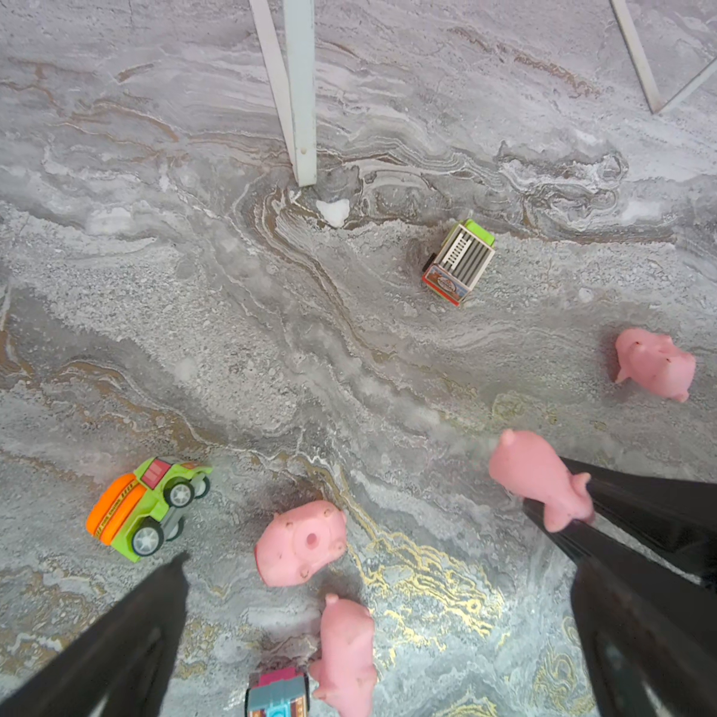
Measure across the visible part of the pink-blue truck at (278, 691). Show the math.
True size ≈ 3.0 cm
Edges: (245, 691), (309, 691)
Size in pixels = 309 - 245 = 64 px
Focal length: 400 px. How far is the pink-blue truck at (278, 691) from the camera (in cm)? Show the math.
Distance = focal length × true size / size in pixels = 400 × 3.0 / 64 = 18.8 cm
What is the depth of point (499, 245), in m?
0.273
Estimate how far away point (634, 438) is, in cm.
26.5
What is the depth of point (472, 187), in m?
0.277
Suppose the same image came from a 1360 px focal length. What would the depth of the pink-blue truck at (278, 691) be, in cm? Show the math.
Distance = focal length × true size / size in pixels = 1360 × 3.0 / 64 = 63.8 cm
